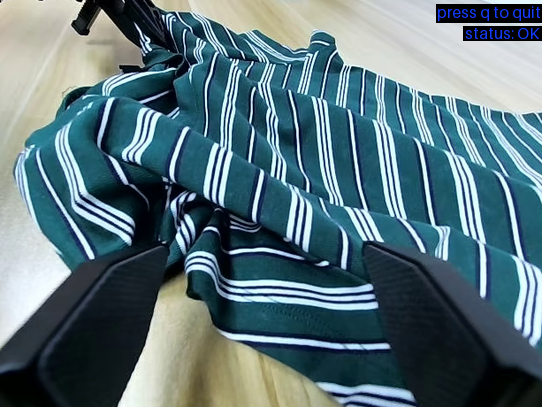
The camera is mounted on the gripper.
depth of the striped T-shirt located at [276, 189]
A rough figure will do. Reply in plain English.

Looks like 12 cm.

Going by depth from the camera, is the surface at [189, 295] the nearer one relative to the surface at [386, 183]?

Yes.

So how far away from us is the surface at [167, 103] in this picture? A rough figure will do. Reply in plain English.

About 19 cm from the camera.

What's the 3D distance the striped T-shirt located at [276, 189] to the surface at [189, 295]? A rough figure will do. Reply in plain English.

My estimate is 6 cm.

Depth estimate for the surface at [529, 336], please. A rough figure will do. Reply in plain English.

Estimated at 11 cm.

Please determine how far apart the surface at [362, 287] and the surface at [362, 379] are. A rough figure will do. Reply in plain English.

Around 3 cm.

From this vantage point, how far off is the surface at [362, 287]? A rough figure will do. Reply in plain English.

That's 11 cm.

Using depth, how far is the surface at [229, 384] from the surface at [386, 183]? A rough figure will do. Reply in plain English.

Looks like 13 cm.

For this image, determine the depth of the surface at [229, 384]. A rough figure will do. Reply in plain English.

The camera is 9 cm from the surface at [229, 384].

